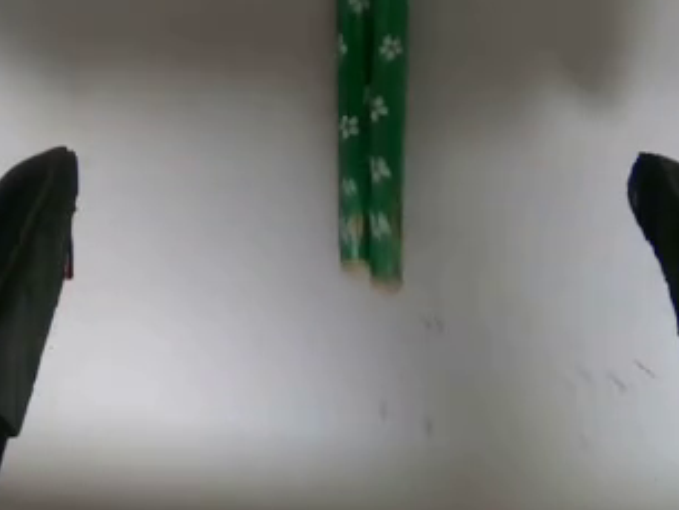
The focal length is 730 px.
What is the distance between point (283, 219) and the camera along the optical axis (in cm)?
15.8

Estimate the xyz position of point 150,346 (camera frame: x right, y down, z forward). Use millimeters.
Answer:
(-46, 22, 173)

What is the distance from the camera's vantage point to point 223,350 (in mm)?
174

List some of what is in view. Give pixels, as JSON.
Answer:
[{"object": "green-tipped chopsticks", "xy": [375, 90]}]

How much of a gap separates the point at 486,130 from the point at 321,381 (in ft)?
0.238

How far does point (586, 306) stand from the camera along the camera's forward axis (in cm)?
16.5

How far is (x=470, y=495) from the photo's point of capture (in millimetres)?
196

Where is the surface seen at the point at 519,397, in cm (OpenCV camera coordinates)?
(4.3, 3.4, 17.8)

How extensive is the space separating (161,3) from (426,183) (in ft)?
0.215

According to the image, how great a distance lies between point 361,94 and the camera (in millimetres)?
143

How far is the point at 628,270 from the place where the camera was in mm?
161

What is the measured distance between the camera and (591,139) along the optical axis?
147 mm

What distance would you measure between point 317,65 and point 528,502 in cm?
12.7

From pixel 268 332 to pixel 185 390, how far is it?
0.028 metres

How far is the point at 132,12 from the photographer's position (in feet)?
0.456
